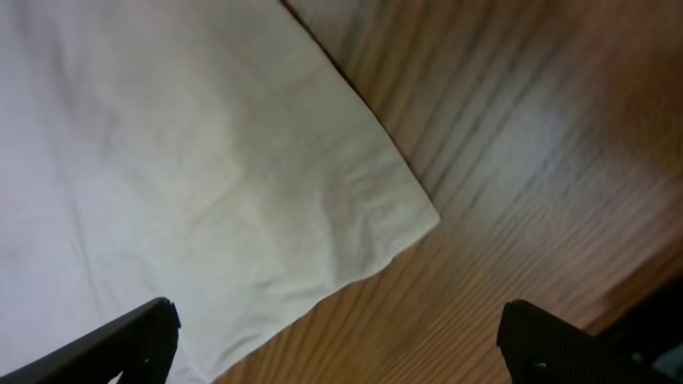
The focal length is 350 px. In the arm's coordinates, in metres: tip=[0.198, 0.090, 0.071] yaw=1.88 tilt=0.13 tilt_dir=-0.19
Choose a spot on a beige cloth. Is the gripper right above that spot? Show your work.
Beige cloth: at (209, 187)
Where the gripper would land: (349, 178)
Gap right in the picture ≈ -0.070 m
Gap up in the picture ≈ -0.009 m
Picture right, in the arm's axes = (cos(yaw), sin(yaw)) = (cos(1.88), sin(1.88)) = (-0.304, 0.953)
Picture up, in the arm's axes = (-sin(yaw), cos(yaw)) = (-0.953, -0.304)
Move = gap right × picture right + gap up × picture up = -0.070 × (-0.304, 0.953) + (-0.009) × (-0.953, -0.304) = (0.030, -0.064) m
New position = tip + move = (0.198, 0.090) + (0.030, -0.064) = (0.228, 0.026) m
Distance to move = √(0.030² + (-0.064)²) = 0.071 m
Lined up (within 0.02 m)? 0.071 ≥ 0.02, so no
